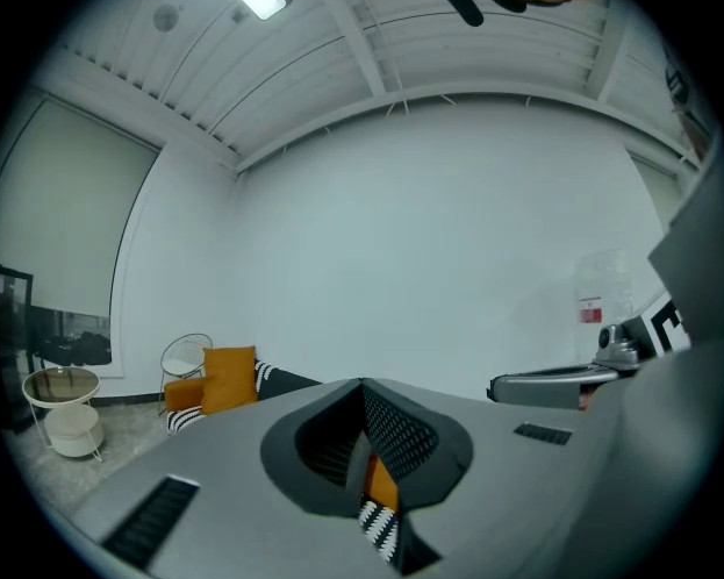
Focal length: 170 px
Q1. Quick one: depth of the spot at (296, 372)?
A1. 104.4 cm

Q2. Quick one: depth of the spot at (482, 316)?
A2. 70.9 cm

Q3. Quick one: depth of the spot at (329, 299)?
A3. 102.2 cm

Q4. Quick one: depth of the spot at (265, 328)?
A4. 119.9 cm

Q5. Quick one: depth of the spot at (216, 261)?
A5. 158.9 cm

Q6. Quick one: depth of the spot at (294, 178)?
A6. 134.2 cm

